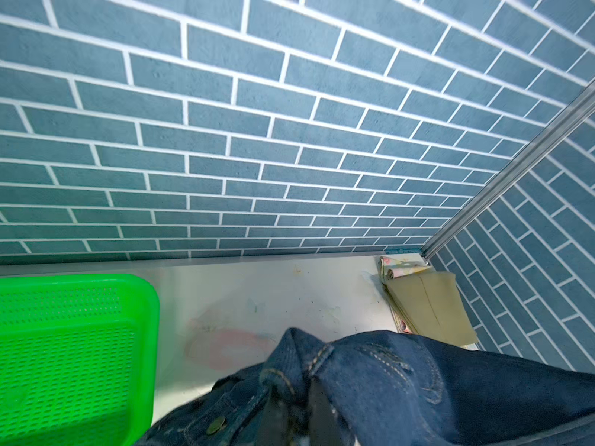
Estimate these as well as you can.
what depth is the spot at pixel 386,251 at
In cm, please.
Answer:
The camera is 85.1 cm from the spot at pixel 386,251.
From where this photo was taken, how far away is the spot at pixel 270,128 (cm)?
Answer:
It's 41.4 cm away.
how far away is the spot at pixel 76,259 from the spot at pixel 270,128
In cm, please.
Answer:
Roughly 46.1 cm in a straight line.
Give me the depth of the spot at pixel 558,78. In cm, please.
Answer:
I'd estimate 51.2 cm.
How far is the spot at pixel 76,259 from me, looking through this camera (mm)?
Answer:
That's 497 mm.
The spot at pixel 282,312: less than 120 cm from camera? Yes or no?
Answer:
yes
